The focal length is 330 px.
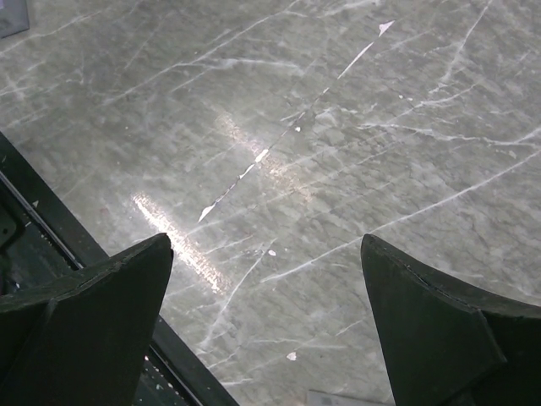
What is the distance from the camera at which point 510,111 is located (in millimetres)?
358

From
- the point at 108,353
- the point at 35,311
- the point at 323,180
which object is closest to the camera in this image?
the point at 35,311

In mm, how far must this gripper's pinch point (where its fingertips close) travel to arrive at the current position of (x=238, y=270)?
220

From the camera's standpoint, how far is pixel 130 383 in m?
0.110

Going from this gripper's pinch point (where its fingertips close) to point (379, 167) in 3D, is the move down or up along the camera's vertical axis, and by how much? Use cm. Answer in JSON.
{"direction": "up", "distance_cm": 5.6}

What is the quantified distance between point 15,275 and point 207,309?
0.235 m

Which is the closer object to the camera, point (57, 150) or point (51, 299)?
point (51, 299)

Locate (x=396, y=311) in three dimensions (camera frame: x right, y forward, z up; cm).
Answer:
(3.8, 10.5, -3.5)

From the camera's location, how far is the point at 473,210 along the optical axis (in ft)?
1.130

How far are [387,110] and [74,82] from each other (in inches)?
15.40

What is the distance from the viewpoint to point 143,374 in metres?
0.350

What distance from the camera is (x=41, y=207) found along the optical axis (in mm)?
399

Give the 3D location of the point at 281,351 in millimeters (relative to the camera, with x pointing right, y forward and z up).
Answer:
(5, 340, -154)

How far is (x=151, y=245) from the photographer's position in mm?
127

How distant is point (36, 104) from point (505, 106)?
22.21 inches

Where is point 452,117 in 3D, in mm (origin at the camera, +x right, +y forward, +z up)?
(194, 364, 93)

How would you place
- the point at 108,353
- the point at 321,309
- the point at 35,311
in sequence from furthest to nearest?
the point at 321,309 → the point at 108,353 → the point at 35,311

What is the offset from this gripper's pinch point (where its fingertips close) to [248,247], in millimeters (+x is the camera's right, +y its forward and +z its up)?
(-25, 213, -32)

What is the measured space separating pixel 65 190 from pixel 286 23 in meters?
0.337

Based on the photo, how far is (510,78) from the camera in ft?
1.197

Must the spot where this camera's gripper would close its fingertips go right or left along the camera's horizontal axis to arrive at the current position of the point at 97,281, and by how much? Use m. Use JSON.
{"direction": "left", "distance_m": 0.044}

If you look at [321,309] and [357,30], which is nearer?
[321,309]

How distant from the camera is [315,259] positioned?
1.157 ft

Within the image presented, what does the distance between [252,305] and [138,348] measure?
0.244 meters

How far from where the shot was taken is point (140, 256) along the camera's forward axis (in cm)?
11.7

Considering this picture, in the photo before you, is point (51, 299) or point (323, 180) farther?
point (323, 180)

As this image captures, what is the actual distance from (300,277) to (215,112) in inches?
8.45
